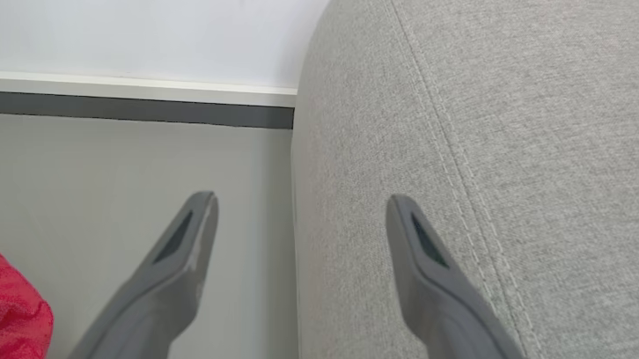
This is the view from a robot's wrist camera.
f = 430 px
Need the closer of the surface at (629,131) and the surface at (203,132) to the camera.

The surface at (629,131)

Need the closer of the surface at (632,91) and the surface at (77,92) to the camera.

The surface at (632,91)

Need the closer of the surface at (608,176) and the surface at (432,338) to the camera.

The surface at (432,338)

distance camera the surface at (120,38)

52.9 cm

Now find how far the surface at (203,132) is from the surface at (432,338).

59.1 cm

